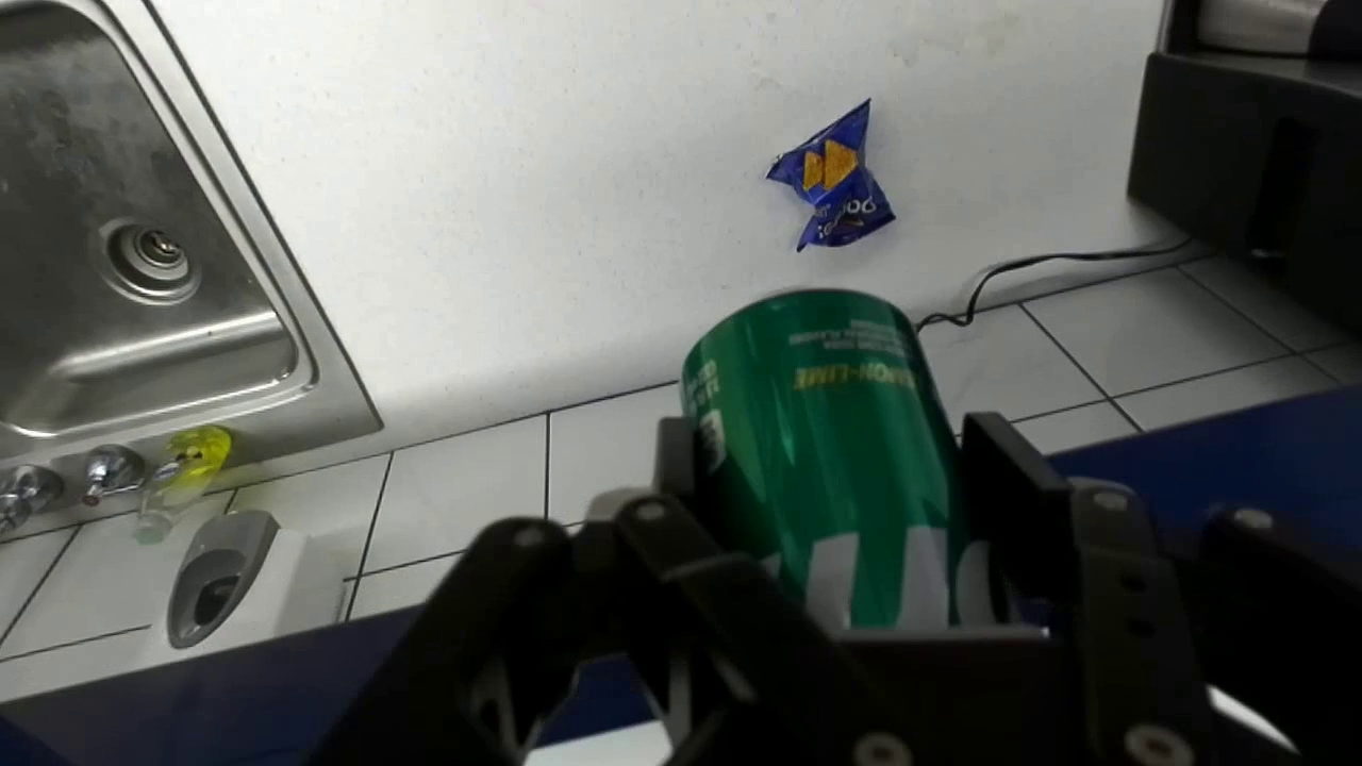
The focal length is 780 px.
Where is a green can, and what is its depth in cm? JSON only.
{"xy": [830, 475], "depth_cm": 13.6}
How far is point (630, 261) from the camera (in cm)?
87.4
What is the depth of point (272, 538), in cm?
74.1
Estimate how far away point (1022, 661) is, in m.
0.091
